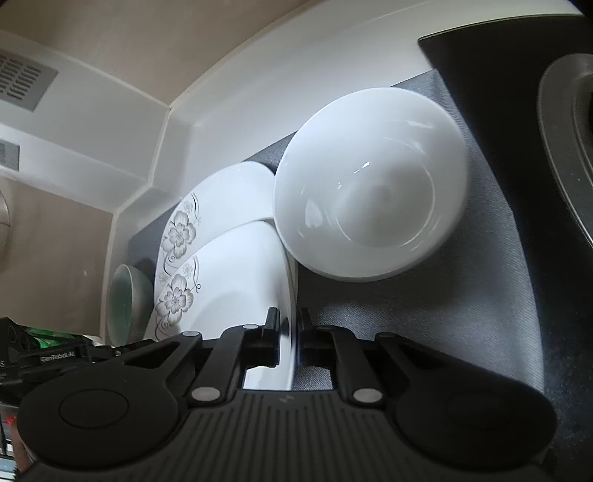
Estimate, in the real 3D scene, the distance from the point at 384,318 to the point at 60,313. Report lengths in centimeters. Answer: 45.5 centimeters
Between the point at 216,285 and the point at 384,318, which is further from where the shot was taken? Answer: the point at 216,285
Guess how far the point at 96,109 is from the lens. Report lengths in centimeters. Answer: 28.2 centimeters
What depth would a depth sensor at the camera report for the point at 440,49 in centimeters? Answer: 17.7 centimeters
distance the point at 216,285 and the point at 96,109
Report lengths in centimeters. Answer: 31.7 centimeters
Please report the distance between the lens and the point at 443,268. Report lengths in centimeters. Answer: 15.2 centimeters
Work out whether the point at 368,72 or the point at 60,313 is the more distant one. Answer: the point at 60,313
